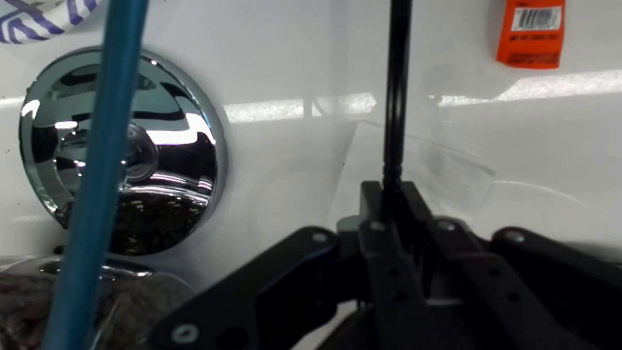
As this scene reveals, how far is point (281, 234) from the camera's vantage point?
0.862 feet

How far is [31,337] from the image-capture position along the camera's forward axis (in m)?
0.174

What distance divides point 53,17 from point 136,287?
0.468 ft

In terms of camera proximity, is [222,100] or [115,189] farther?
[222,100]

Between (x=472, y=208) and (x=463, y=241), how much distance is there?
0.128m

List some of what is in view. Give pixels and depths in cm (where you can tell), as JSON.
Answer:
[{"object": "mirror-bright lid", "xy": [179, 141]}, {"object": "red packet", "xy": [532, 44], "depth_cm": 20.2}, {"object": "blue cable", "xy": [100, 169]}]

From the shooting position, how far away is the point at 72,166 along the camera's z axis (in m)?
0.248

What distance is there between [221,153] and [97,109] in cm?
14.9

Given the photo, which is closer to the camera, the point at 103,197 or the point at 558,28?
the point at 103,197

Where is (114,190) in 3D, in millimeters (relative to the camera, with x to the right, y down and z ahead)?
(-46, 4, 97)

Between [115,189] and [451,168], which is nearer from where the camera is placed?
[115,189]

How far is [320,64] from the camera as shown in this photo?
22.9 centimetres

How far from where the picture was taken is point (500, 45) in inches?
8.12

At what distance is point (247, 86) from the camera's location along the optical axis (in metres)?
0.239

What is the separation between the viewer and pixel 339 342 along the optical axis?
85 mm

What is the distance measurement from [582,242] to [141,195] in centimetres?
26.0

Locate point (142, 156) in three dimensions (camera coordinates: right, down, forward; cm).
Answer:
(-10.1, -1.1, 24.7)

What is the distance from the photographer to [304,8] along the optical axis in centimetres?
22.2
